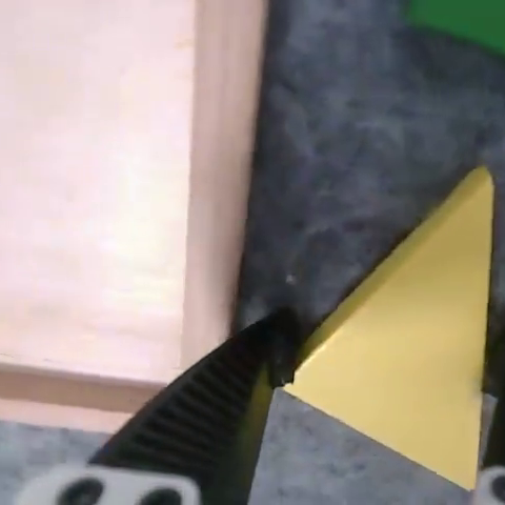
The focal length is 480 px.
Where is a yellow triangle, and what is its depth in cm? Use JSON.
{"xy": [392, 365], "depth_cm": 11.0}
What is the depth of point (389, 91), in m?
0.087
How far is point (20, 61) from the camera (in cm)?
8.3
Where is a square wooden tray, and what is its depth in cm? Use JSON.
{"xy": [119, 104], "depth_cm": 8.7}
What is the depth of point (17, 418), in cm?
12.6
